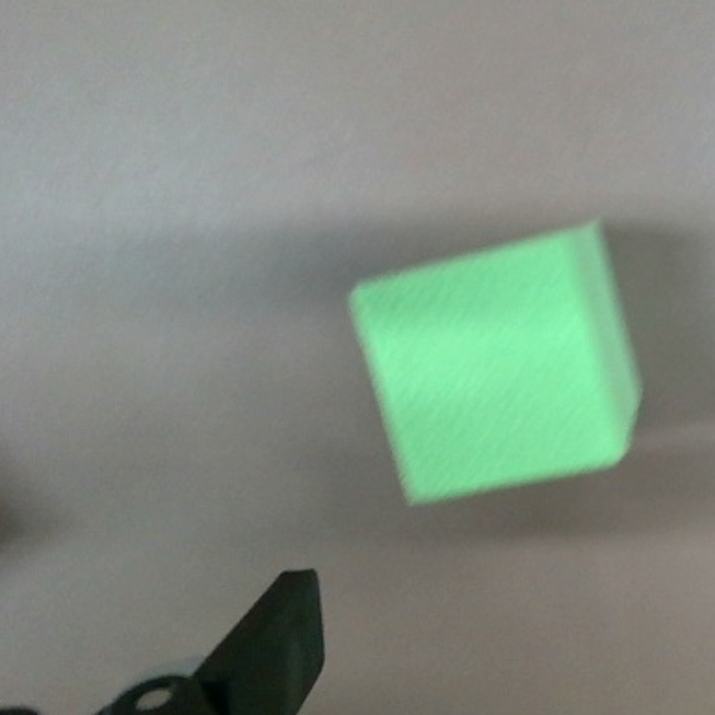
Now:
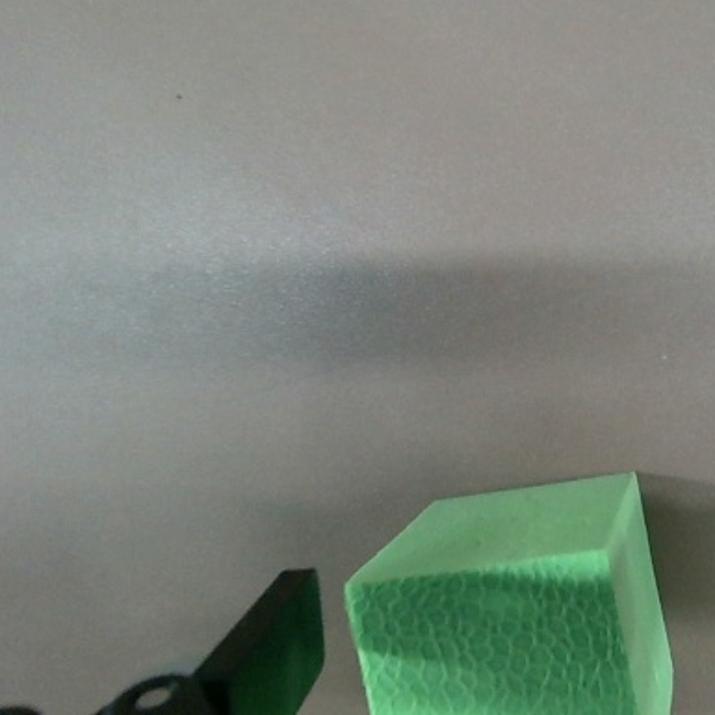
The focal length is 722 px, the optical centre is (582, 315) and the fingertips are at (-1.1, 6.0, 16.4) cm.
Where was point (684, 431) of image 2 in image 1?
[638, 176]
